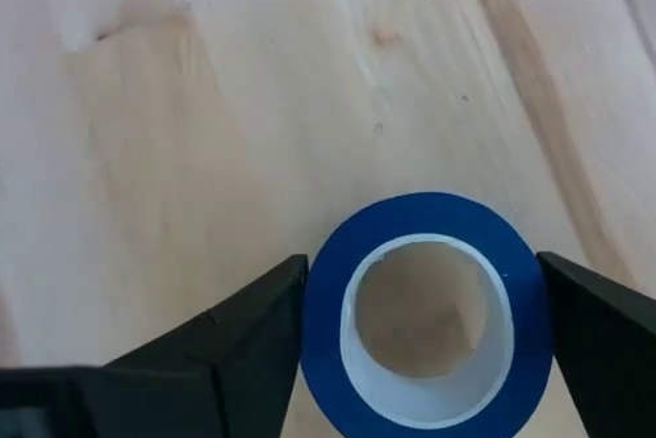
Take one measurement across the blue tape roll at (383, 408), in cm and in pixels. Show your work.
Actual size: about 5.4 cm
Opposite edges: (304, 318), (547, 318)
Size in the image = 547 - 304 = 243 px
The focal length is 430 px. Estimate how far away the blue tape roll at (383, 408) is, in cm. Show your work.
Distance = focal length * actual size / size in the image = 430 * 5.4 / 243 = 9.6 cm
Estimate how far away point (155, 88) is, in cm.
14.0
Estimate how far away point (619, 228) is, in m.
0.135
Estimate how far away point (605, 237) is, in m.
0.135
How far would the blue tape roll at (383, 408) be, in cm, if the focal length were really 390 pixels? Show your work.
Distance = focal length * actual size / size in the image = 390 * 5.4 / 243 = 8.7 cm
